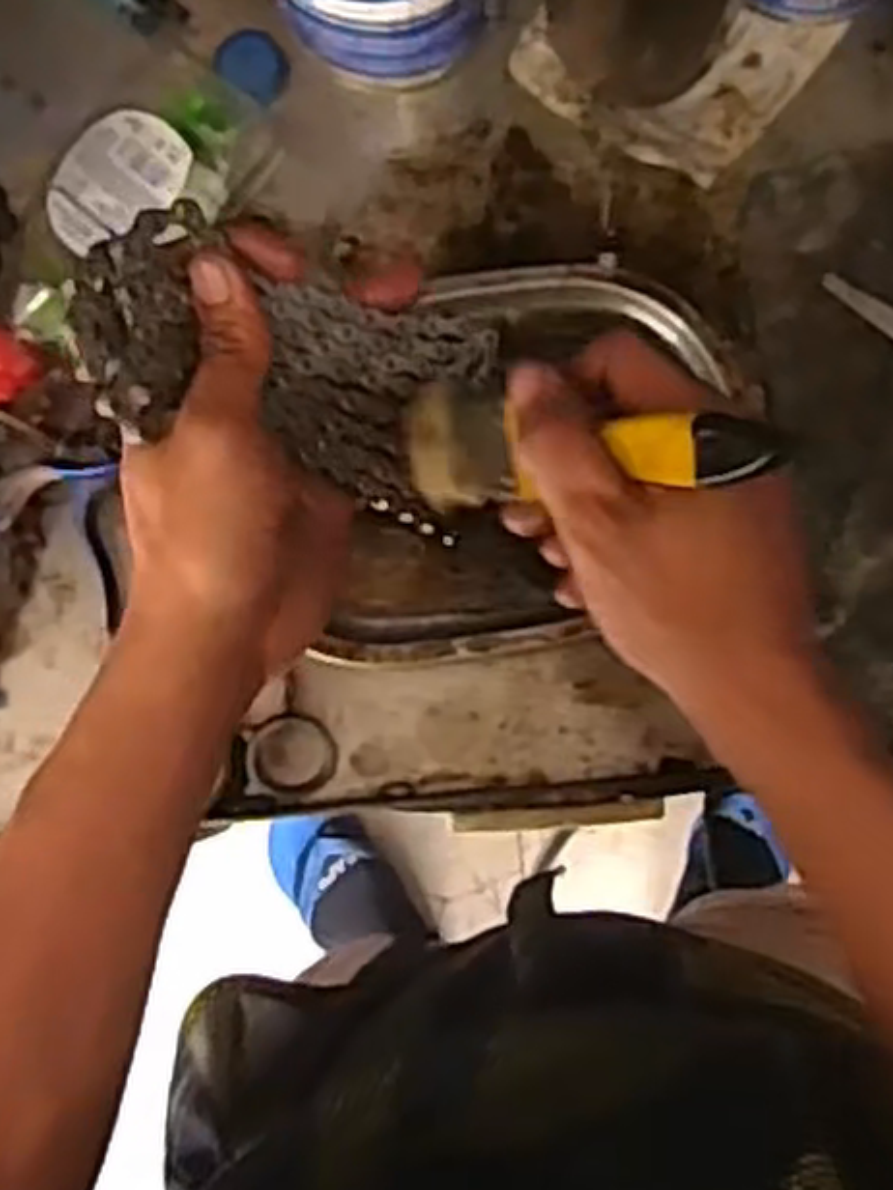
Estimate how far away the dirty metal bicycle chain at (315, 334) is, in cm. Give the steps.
Edges: (93, 245), (491, 378)
Physical size ≈ 14.2 cm
Size in the image = √((491 − 93)² + (378 − 245)²) = 420 px
Focal length ≈ 1380 px
Distance from the camera = focal length × physical size ÷ size in the image = 1380 × 14.2 ÷ 420 = 46.7 cm
